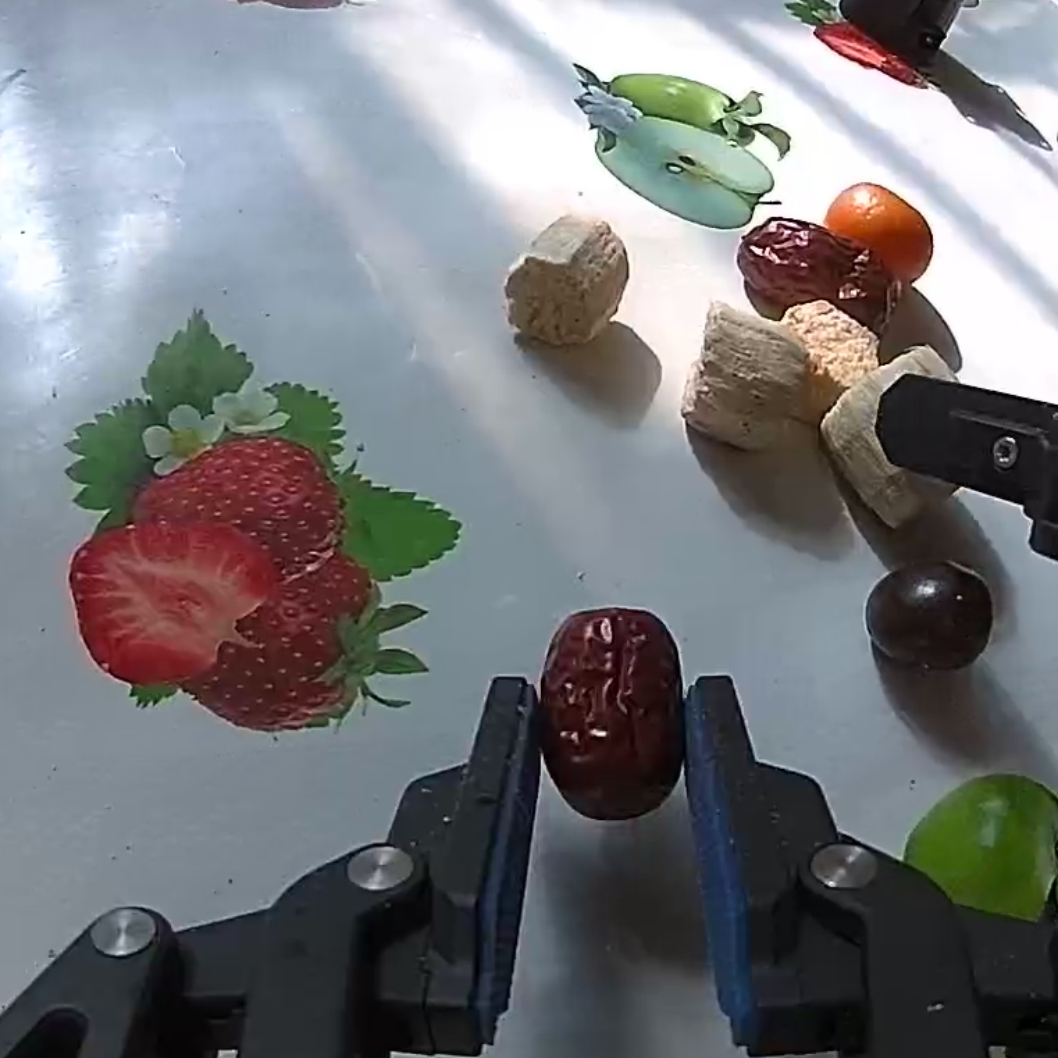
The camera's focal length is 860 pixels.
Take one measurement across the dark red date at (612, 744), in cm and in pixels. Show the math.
Real size ≈ 3.1 cm
Opposite edges: (612, 608), (612, 820)
Apparent size = 820 - 608 = 212 px
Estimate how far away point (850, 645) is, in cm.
16.9
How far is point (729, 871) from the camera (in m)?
0.081
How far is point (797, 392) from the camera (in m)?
0.175
